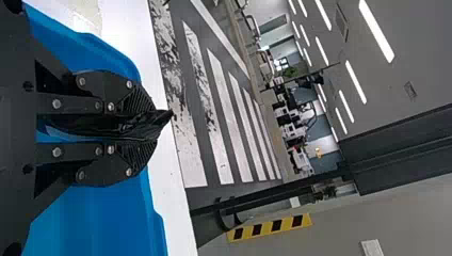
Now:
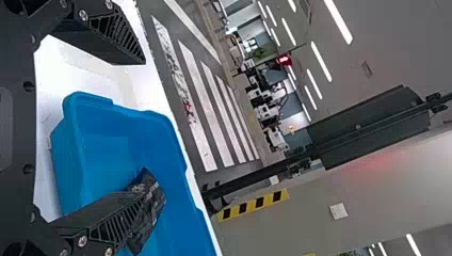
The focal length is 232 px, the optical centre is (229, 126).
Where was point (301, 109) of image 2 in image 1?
[329, 132]
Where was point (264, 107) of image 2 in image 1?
[291, 126]
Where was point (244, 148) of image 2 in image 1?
[266, 166]
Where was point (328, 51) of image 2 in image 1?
[365, 71]
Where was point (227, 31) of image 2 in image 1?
[259, 48]
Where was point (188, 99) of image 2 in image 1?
[210, 107]
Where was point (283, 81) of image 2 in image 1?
[312, 102]
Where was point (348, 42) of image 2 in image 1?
[388, 59]
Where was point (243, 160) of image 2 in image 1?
[263, 178]
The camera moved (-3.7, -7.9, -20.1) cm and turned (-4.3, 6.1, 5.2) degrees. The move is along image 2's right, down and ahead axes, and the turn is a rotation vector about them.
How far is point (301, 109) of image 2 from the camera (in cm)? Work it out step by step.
Match in image 1: (329, 132)
Lens distortion: small
Without the rotation = (329, 132) rotated by (4.3, -6.1, -5.2) degrees = (300, 107)
Parallax in y = 107 - 109 = -2 px, too small to triangulate
Depth by eye: about 776.1 cm
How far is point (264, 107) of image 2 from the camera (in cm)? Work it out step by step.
Match in image 1: (291, 126)
Lens distortion: small
Without the rotation = (291, 126) rotated by (4.3, -6.1, -5.2) degrees = (264, 104)
Parallax in y = 104 - 107 = -3 px, too small to triangulate
Depth by eye: about 787.5 cm
